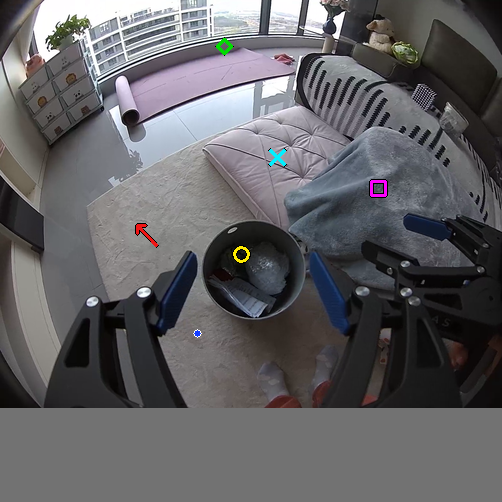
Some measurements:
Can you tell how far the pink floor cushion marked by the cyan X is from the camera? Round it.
78 centimeters

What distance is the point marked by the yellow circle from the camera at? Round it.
53 centimeters

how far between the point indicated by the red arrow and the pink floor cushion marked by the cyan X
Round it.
66 centimeters

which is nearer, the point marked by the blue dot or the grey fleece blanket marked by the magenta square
The grey fleece blanket marked by the magenta square

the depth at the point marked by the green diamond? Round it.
172 centimeters

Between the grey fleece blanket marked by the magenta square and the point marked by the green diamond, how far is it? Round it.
236 centimeters

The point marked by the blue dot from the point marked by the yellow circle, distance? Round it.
34 centimeters

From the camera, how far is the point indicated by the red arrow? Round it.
71 centimeters

